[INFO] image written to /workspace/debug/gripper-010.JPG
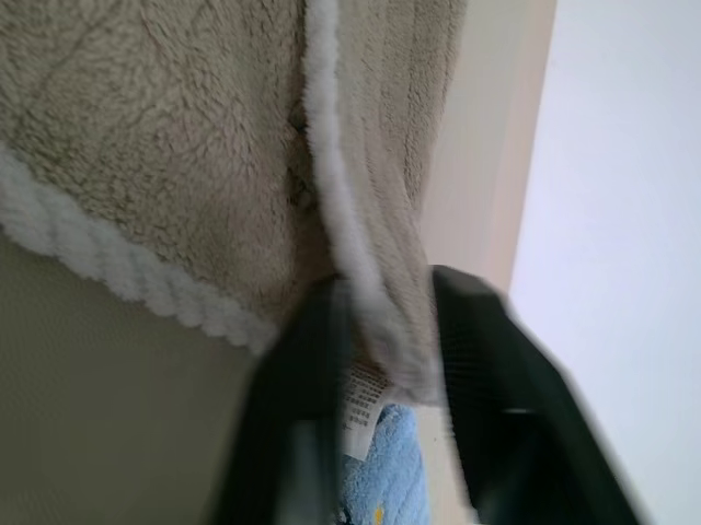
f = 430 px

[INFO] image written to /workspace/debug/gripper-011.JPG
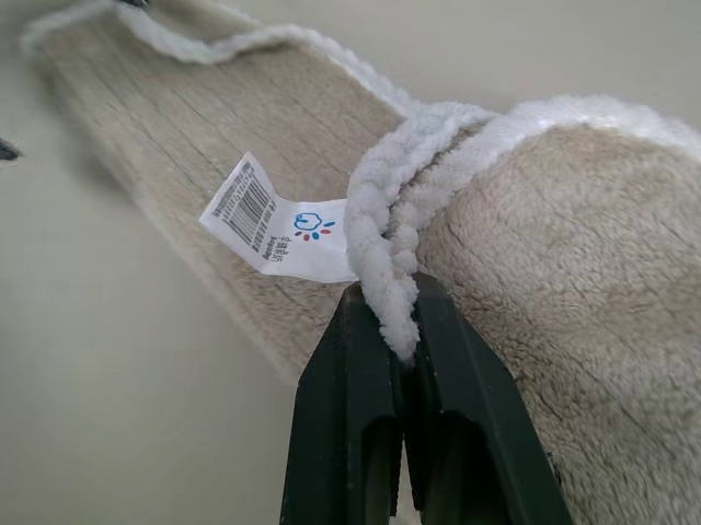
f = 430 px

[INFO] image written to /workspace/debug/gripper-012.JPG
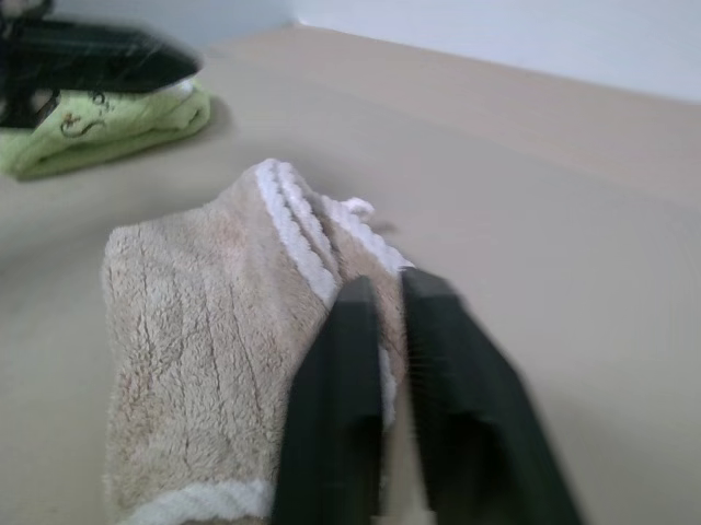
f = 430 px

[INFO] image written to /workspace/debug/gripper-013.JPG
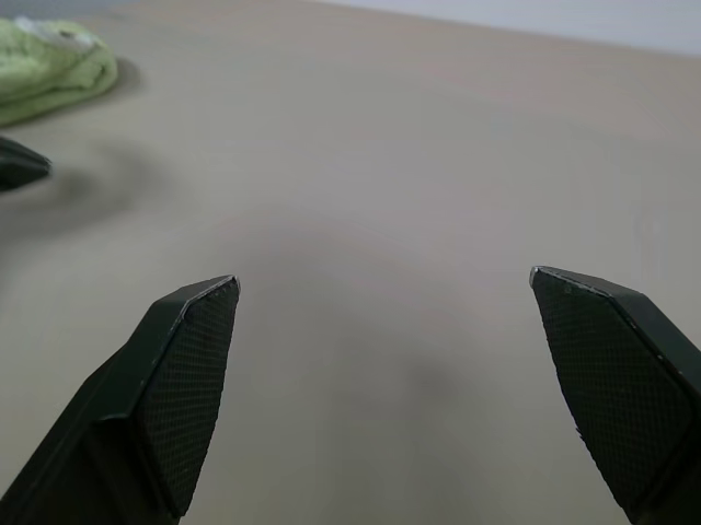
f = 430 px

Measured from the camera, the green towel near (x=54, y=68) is 33.0 cm away.
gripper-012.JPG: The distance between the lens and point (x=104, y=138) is 33.1 cm.
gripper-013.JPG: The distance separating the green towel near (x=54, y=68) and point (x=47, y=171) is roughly 15.0 cm.
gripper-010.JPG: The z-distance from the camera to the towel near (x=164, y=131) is 6.8 cm.
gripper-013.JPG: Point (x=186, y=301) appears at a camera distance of 7.6 cm.
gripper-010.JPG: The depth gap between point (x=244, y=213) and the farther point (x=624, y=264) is 43.1 cm.
